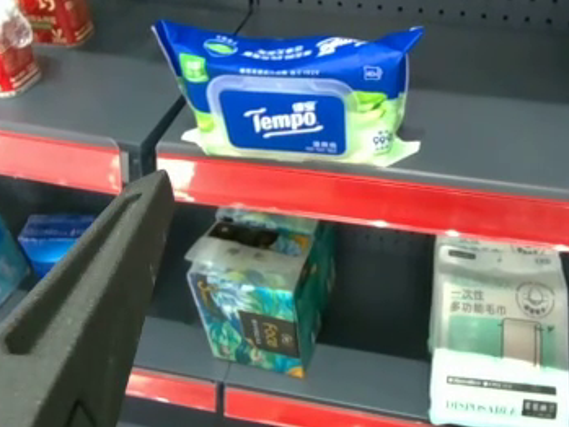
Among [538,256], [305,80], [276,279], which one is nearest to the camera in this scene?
[305,80]

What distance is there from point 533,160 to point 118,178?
343 millimetres

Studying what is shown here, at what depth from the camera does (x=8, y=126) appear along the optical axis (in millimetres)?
493

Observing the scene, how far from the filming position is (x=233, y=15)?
0.65 m

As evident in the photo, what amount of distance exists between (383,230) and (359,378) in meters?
0.25

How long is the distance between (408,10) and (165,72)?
0.28 meters

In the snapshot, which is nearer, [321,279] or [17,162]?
[17,162]

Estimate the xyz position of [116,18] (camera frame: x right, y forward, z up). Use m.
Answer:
(-0.193, 0.654, 0.227)

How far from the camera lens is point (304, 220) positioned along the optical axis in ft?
2.20

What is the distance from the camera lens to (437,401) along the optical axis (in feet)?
2.12

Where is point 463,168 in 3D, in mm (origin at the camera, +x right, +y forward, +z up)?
(143, 418, 35)

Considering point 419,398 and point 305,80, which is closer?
point 305,80

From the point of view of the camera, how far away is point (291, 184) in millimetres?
432

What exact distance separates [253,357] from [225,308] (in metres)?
0.10

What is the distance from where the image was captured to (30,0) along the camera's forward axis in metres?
0.57

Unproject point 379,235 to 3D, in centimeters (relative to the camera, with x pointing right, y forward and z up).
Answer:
(15.6, 86.8, -3.6)

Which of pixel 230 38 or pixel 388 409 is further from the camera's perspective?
pixel 388 409

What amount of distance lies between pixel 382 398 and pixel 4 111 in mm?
530

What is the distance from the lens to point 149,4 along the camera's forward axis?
682 mm

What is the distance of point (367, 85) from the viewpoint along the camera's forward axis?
37.6cm

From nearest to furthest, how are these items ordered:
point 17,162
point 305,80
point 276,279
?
point 305,80
point 17,162
point 276,279

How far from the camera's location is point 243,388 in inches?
27.81

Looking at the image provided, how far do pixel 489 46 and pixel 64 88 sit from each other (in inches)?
17.13
